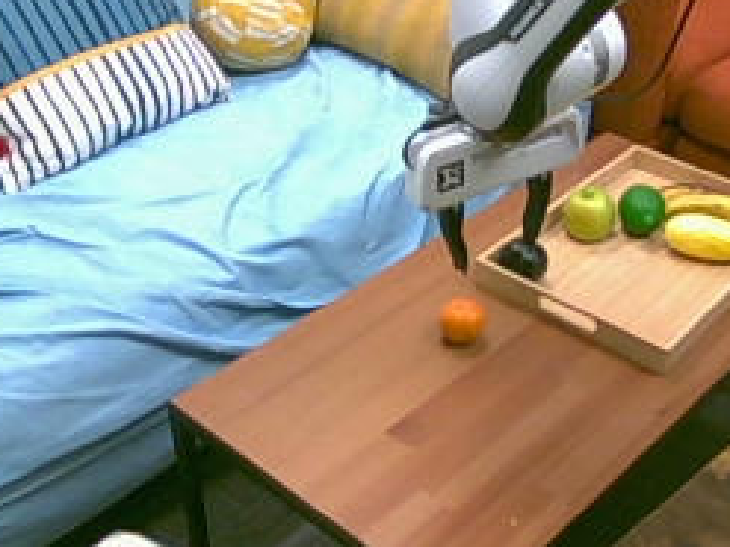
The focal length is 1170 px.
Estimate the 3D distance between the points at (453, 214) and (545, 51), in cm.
30.1
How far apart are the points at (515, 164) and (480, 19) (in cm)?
18.3
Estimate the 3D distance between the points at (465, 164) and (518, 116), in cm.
19.2
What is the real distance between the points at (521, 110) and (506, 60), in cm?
4.6
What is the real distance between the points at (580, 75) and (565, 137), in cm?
19.8
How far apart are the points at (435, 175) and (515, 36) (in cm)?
24.0
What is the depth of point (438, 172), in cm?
117.5
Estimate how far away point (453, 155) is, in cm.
117.3
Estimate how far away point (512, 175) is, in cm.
122.4
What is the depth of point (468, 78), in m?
1.007
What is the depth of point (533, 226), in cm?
128.5
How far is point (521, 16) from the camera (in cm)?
95.3
